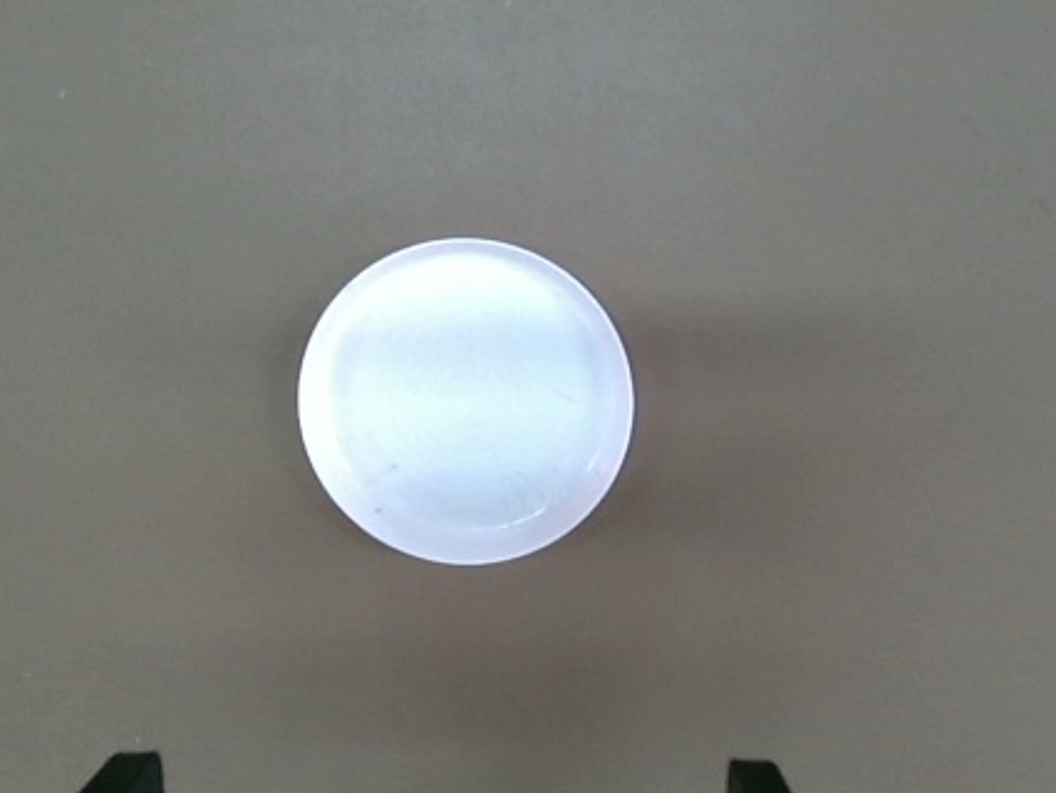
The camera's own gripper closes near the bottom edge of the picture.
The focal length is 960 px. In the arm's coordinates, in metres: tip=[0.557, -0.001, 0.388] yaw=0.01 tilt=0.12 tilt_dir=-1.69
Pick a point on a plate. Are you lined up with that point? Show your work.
Plate: pixel (464, 397)
Going straight down, the gripper lands at: (500, 378)
Offset right in the picture ≈ -0.020 m
Offset up in the picture ≈ -0.011 m
Picture right, in the arm's axes = (cos(yaw), sin(yaw)) = (cos(0.01), sin(0.01)) = (1.000, 0.010)
Picture up, in the arm's axes = (-sin(yaw), cos(yaw)) = (-0.010, 1.000)
Move = offset right · picture right + offset up · picture up = -0.020 · (1.000, 0.010) + (-0.011) · (-0.010, 1.000) = (-0.020, -0.011) m
Goal = tip + move = (0.557, -0.001) + (-0.020, -0.011) = (0.537, -0.012) m
Length of the move = √((-0.020)² + (-0.011)²) = 0.023 m
Lined up (within 0.02 m)? 0.023 ≥ 0.02, so no
